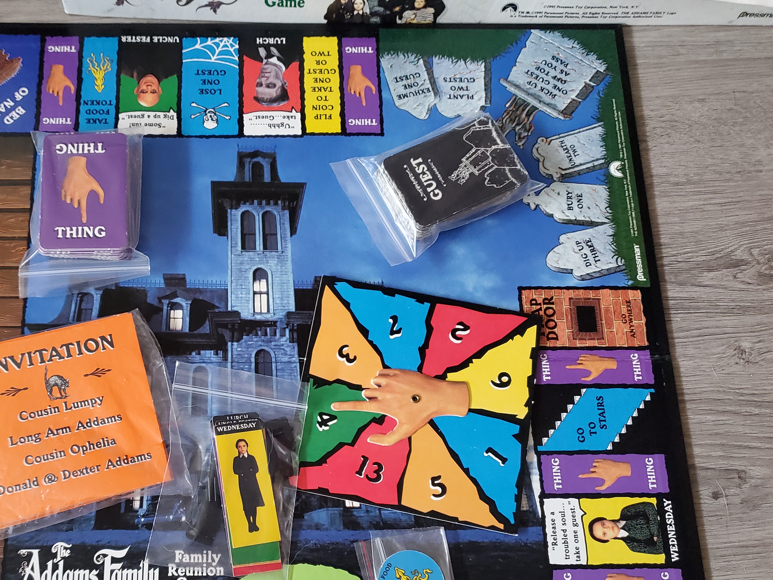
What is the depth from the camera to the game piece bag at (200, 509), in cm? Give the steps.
Edge pixels: (245, 371), (214, 576)
Actual span parallel to the image plane ≈ 11.2 cm
Apparent span = √((245 − 214)² + (576 − 371)²) = 207 px
Focal length ≈ 800 px
Depth = focal length × actual span / apparent span = 800 × 11.2 / 207 = 43.3 cm
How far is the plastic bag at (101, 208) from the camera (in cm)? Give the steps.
Edge pixels: (80, 132), (80, 289)
Actual span parallel to the image plane ≈ 9.2 cm
Apparent span = 289 − 132 = 157 px
Depth = focal length × actual span / apparent span = 800 × 9.2 / 157 = 46.9 cm
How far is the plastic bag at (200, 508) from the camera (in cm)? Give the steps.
Edge pixels: (243, 371), (212, 576)
Actual span parallel to the image plane ≈ 11.3 cm
Apparent span = √((243 − 212)² + (576 − 371)²) = 207 px
Depth = focal length × actual span / apparent span = 800 × 11.3 / 207 = 43.7 cm
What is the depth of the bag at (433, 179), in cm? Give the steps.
Edge pixels: (361, 217), (505, 137)
Actual span parallel to the image plane ≈ 9.9 cm
Apparent span = √((505 − 361)² + (217 − 137)²) = 165 px
Depth = focal length × actual span / apparent span = 800 × 9.9 / 165 = 48.0 cm
